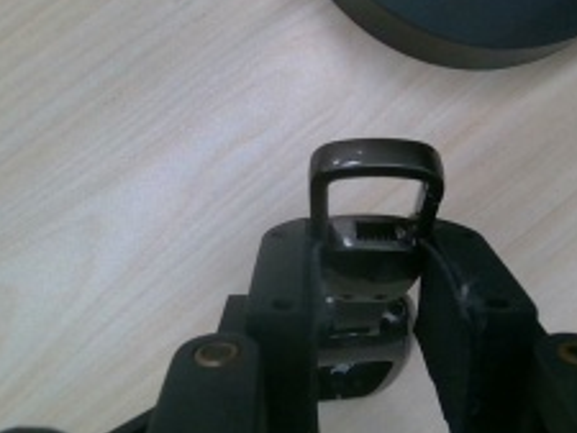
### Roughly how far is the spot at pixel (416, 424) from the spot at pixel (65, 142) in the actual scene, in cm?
17.7 centimeters

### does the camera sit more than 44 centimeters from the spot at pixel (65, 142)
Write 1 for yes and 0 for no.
0

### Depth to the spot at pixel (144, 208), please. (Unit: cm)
21.9 centimeters

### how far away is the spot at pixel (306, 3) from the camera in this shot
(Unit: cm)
22.0 centimeters

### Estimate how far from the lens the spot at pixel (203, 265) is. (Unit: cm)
21.9 centimeters

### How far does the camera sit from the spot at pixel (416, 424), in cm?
21.9 centimeters

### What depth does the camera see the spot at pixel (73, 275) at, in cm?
21.9 centimeters

